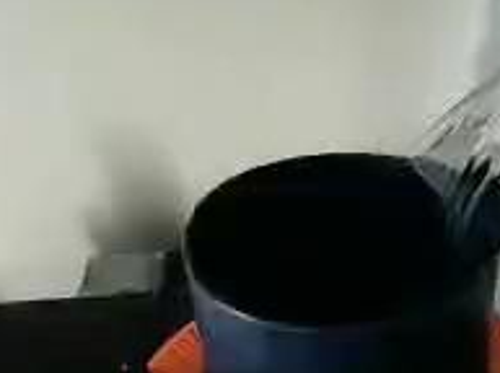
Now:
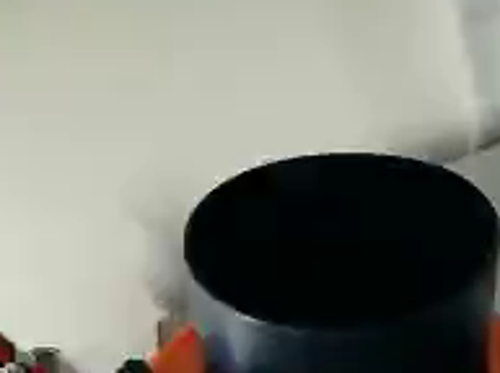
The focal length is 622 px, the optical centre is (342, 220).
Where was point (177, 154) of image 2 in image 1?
[161, 100]
